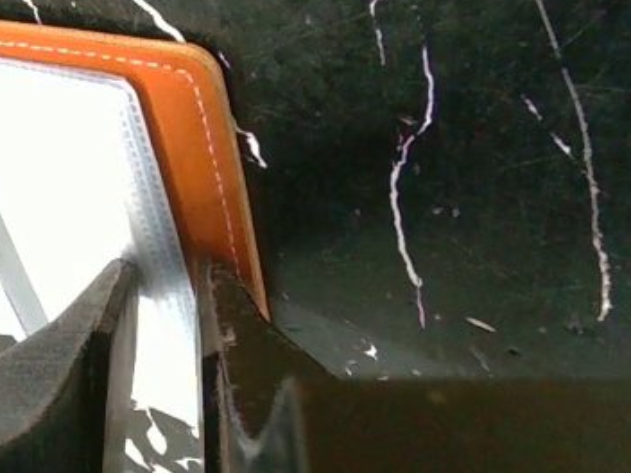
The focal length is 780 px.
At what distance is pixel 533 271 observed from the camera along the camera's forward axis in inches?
4.64

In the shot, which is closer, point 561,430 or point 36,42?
point 561,430

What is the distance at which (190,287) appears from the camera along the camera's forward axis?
5.90 inches

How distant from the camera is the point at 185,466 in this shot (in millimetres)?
233

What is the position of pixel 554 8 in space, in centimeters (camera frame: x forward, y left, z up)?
(8.9, -2.6, 2.5)

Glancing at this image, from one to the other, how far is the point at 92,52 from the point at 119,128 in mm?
13

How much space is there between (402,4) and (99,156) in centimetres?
6.3

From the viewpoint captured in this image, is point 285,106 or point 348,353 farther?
point 348,353

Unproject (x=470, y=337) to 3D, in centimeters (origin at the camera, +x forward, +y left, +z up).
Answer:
(13.4, -2.5, -1.6)

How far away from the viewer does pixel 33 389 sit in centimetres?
8.0

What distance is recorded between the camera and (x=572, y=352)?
0.12 meters

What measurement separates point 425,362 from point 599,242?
4.5 cm

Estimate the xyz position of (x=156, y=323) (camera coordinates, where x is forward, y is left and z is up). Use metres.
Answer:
(0.163, 0.034, -0.018)

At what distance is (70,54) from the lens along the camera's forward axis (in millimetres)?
125

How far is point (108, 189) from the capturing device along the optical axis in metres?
0.14

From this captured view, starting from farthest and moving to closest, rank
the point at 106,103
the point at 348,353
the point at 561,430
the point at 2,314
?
the point at 2,314, the point at 348,353, the point at 106,103, the point at 561,430

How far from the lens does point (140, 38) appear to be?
12.0 centimetres

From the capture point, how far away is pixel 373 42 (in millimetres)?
102

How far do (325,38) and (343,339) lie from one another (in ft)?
0.21

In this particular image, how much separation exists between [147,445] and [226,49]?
158mm

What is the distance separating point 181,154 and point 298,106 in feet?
0.08

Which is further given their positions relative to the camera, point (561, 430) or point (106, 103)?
point (106, 103)

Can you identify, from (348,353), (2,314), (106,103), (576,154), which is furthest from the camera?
(2,314)
